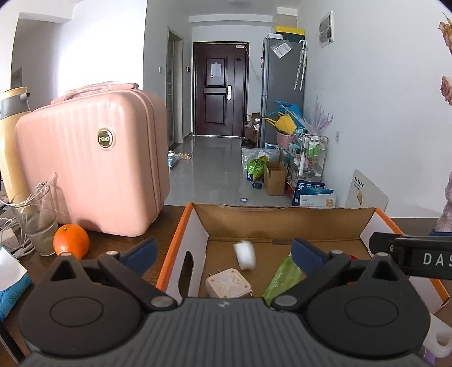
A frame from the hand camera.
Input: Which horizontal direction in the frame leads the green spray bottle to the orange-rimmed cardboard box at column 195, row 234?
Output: Left.
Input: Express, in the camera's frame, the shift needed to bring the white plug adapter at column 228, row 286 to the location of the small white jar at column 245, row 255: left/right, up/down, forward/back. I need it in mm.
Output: Right by 25 millimeters, up by 15 millimeters, forward by 70 millimeters.
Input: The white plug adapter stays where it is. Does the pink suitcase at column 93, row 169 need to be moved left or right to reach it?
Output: Right.
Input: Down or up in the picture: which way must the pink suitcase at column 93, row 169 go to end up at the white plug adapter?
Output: Down.
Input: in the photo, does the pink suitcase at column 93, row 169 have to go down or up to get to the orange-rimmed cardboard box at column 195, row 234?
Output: Down.
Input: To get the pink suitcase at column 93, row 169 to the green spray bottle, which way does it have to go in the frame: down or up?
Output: Down.
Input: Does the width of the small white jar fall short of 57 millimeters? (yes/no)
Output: Yes.
